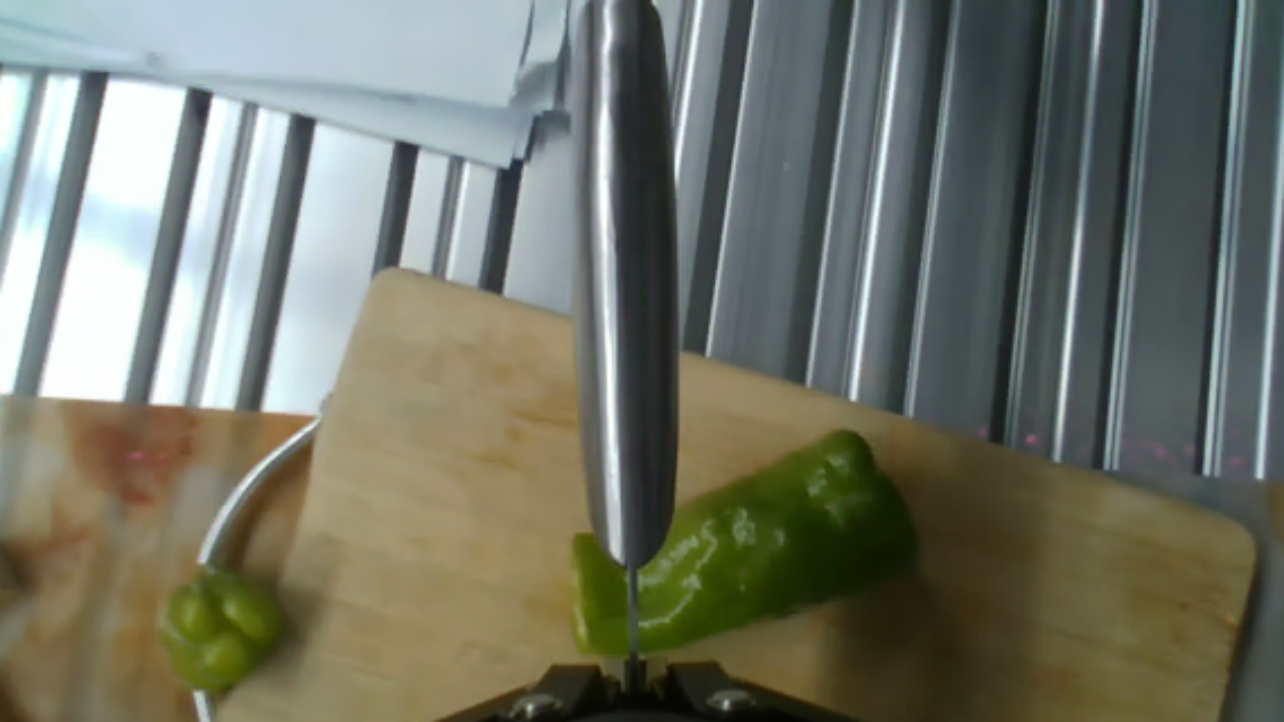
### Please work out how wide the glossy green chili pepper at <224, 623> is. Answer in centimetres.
3.7 cm

